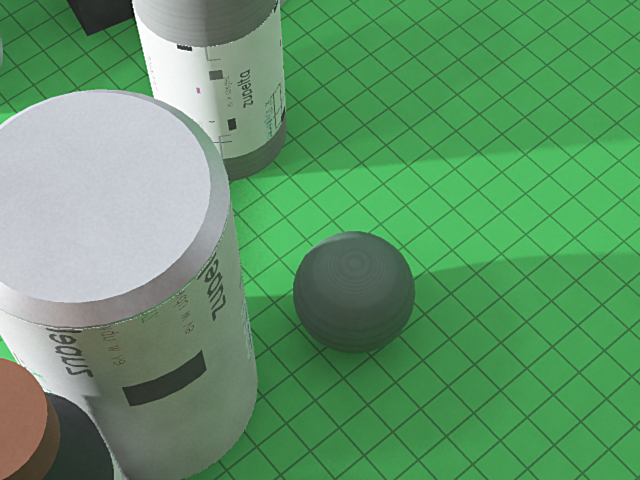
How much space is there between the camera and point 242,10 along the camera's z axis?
1.073 feet

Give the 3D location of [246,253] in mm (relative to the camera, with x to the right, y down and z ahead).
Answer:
(-26, 5, 386)

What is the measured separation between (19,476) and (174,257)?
0.057 meters

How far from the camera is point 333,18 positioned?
1.442ft

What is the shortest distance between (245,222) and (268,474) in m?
0.094

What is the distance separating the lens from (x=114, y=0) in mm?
427

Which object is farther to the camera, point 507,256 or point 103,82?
point 103,82

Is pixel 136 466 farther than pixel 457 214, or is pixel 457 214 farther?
pixel 457 214

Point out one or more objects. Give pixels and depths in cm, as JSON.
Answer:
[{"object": "ball", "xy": [354, 292], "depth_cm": 33.5}]

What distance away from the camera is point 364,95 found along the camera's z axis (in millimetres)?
420

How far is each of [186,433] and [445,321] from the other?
0.343ft

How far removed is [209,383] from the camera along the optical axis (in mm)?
295

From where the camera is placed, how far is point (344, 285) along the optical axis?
0.336 meters

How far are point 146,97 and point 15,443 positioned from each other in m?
0.090

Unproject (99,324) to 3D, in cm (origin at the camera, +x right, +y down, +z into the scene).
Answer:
(-4.9, 1.9, 24.1)

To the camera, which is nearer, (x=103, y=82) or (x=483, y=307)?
(x=483, y=307)

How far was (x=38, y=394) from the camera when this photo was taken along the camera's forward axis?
0.237 meters

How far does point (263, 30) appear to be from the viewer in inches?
13.48
